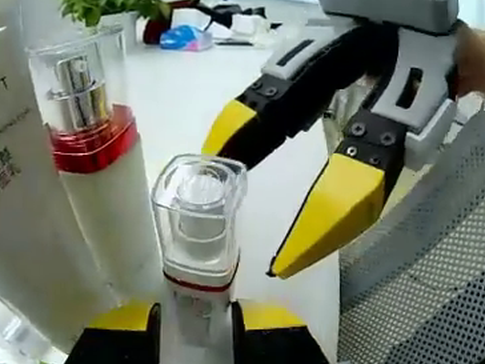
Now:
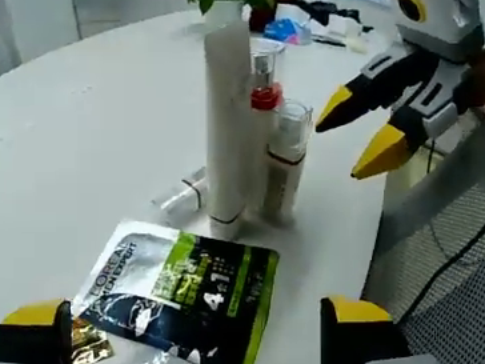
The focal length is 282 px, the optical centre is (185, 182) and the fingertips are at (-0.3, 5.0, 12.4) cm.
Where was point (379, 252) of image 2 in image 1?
[343, 320]
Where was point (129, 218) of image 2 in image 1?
out of view
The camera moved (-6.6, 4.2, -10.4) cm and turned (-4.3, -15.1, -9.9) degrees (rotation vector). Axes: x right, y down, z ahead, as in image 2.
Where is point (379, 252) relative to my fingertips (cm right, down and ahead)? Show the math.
In image 1: (343, 320)
Lens distortion: too large to triangulate
Estimated depth ≈ 24.8 cm
Right of the camera ≈ 21.1 cm
Down from the camera ≈ 7.6 cm
From the fingertips = (right, down, depth) - fingertips = (21.1, 7.6, 24.8) - (-0.3, 5.0, 12.4) = (21.4, 2.6, 12.4) cm
Is that point where the fingertips would close? no
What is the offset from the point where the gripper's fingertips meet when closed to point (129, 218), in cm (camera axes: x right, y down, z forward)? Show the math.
In image 1: out of view, so can't triangulate
Estimated depth ≈ 29.2 cm
Right of the camera = (x - centre x) × depth / focal length = (129 - 185) × 29.2 / 282 = -5.8 cm
Down from the camera = (y - centre y) × depth / focal length = (218 - 182) × 29.2 / 282 = 3.7 cm
From the fingertips = (right, down, depth) - fingertips = (-5.8, 3.7, 29.2) - (-0.3, 5.0, 12.4) = (-5.5, -1.3, 16.8) cm
Is that point where the fingertips would close? no
